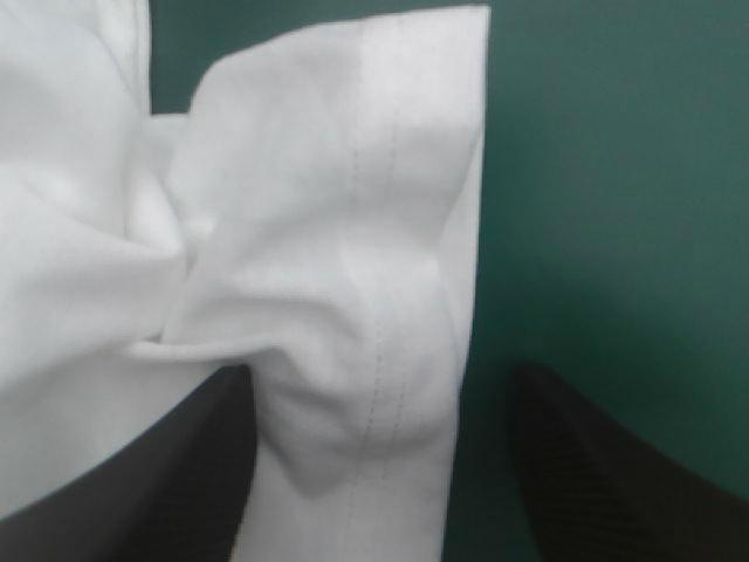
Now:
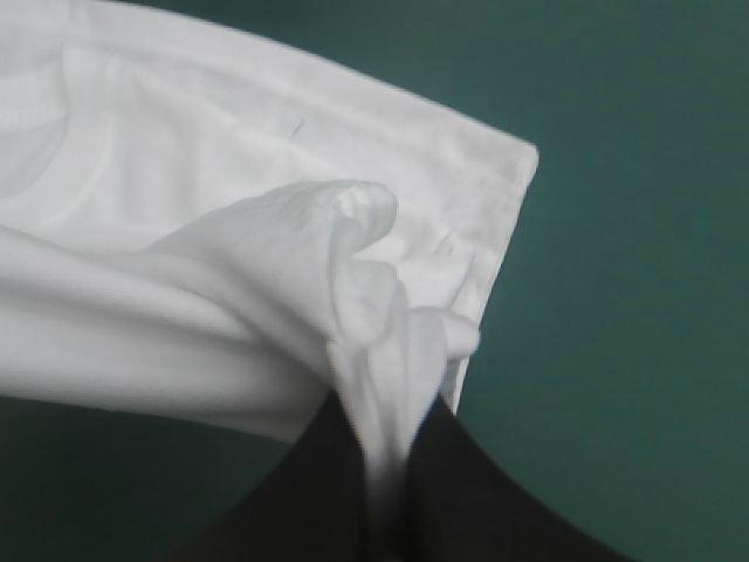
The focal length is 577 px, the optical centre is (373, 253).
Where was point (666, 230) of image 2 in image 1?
out of view
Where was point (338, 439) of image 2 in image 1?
on the gripper
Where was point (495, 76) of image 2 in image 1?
out of view
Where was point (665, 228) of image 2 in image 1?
out of view
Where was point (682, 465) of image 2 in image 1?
[671, 272]
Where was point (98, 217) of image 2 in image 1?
out of view
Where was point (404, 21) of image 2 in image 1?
out of view
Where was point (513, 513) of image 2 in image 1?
on the gripper
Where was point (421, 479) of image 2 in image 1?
on the gripper
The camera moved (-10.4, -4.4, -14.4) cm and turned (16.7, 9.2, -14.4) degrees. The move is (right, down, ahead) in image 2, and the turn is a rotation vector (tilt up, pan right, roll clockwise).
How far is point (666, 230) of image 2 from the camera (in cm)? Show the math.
Same point in image 1: out of view, so can't triangulate
Estimated depth ≈ 27.0 cm
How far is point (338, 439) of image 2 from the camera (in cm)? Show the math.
Same point in image 1: it moves with the camera, so can't triangulate
Estimated depth ≈ 8.8 cm
